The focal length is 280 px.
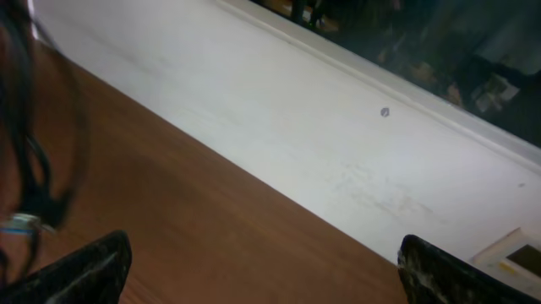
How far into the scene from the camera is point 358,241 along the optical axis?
0.718 metres

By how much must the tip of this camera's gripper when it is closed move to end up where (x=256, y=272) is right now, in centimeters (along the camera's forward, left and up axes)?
(46.2, 2.4, -21.2)

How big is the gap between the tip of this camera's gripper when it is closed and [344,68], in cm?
51.6

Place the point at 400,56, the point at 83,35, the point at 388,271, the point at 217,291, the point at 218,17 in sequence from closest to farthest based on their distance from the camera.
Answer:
the point at 217,291
the point at 400,56
the point at 218,17
the point at 388,271
the point at 83,35

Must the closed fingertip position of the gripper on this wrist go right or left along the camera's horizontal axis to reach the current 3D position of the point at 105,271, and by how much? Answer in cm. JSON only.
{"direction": "left", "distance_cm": 4.8}

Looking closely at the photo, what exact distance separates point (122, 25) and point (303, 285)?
2.583ft

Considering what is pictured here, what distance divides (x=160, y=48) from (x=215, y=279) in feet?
1.883

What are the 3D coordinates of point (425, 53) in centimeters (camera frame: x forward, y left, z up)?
(52.0, -30.0, 18.6)

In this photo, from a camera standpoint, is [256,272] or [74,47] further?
[74,47]

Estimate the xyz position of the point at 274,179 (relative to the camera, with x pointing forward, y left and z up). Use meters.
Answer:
(0.746, -0.016, -0.078)

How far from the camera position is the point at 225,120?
2.374 feet

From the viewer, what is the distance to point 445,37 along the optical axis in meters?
0.497

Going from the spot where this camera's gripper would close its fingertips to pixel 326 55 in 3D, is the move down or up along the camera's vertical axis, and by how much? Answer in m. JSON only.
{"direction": "up", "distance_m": 0.227}

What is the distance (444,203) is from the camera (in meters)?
0.579

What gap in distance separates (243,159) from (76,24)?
63.6 centimetres

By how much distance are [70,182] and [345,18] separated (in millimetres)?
657

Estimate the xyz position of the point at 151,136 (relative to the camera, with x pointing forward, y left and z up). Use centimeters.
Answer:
(74.6, 31.8, 3.9)

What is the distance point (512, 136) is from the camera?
515mm

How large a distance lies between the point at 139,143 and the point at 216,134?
0.202m

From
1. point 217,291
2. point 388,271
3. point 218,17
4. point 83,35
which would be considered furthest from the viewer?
point 83,35

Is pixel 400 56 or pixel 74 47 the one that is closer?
pixel 400 56

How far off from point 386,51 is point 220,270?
0.544m

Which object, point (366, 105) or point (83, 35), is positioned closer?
point (366, 105)

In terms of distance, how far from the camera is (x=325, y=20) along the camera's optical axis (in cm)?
57.1

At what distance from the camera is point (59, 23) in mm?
825

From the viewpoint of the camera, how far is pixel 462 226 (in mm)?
584

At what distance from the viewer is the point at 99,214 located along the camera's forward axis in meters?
0.532
